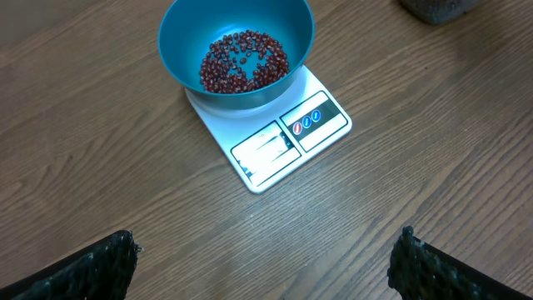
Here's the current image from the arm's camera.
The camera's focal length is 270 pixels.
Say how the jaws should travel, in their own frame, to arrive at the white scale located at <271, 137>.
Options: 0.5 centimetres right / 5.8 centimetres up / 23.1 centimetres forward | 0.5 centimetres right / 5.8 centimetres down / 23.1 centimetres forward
0.5 centimetres right / 5.8 centimetres down / 23.1 centimetres forward

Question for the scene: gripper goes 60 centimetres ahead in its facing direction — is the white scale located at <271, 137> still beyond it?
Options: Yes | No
No

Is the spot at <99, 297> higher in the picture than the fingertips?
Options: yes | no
no

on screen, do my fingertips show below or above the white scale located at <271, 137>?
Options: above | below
below

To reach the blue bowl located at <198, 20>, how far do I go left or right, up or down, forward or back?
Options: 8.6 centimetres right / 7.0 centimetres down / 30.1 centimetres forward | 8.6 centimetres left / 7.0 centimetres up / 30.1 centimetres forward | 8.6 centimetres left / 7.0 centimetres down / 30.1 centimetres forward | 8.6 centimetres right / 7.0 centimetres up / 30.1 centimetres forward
8.6 centimetres left / 7.0 centimetres up / 30.1 centimetres forward

